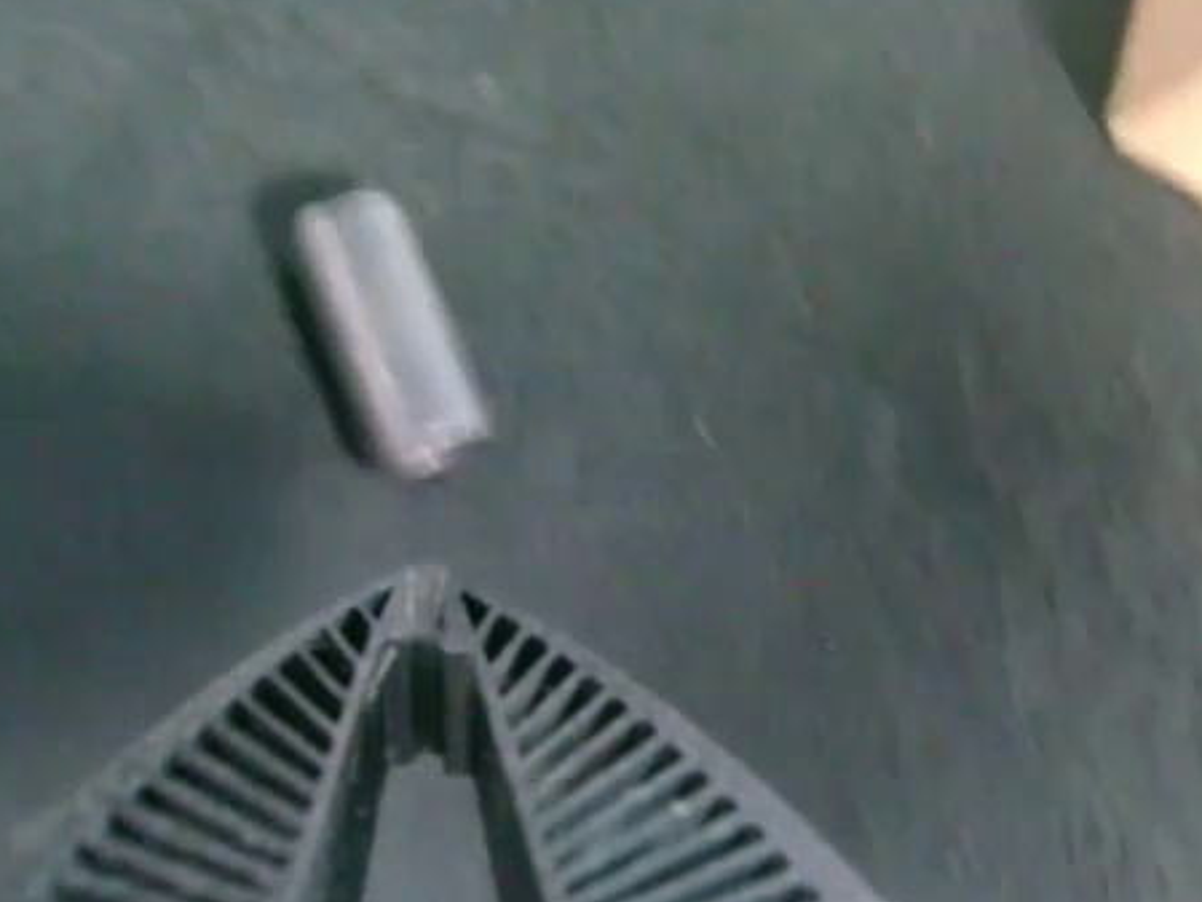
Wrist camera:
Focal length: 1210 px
The span of the small dark sleeve located at (392, 330) along its longest direction is 4 cm.
The small dark sleeve located at (392, 330) is at a depth of 15 cm.
